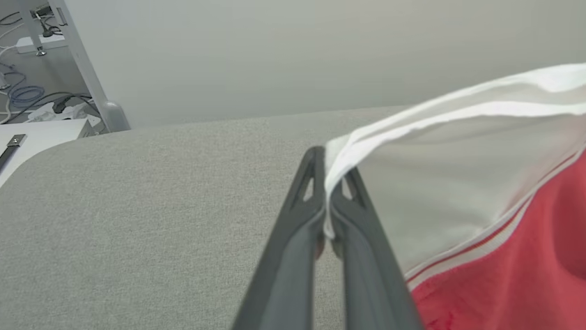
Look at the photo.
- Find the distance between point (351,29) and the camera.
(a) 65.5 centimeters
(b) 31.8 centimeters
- (a) 65.5 centimeters
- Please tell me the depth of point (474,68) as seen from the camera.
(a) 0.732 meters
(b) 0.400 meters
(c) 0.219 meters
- (a) 0.732 meters
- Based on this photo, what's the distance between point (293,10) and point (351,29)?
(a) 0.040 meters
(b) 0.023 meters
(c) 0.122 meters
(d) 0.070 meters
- (c) 0.122 meters
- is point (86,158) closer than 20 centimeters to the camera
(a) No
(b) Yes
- (a) No
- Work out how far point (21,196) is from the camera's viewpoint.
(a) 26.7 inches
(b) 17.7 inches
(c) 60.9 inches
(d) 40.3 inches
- (b) 17.7 inches
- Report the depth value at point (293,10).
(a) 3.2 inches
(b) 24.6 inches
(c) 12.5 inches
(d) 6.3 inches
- (b) 24.6 inches
